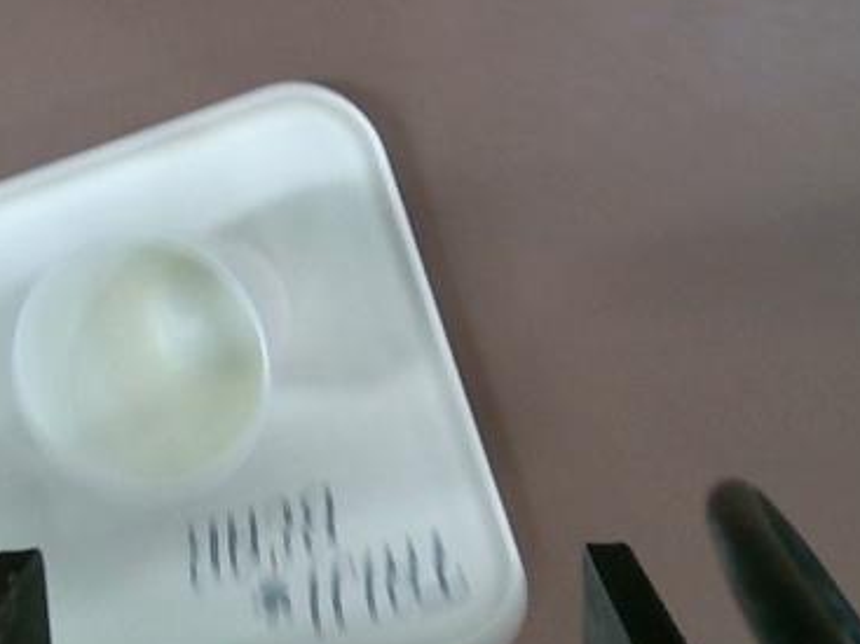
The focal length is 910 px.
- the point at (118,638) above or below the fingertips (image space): below
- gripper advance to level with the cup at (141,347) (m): 0.18
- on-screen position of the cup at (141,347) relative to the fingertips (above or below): above
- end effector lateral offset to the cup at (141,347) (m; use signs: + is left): 0.08
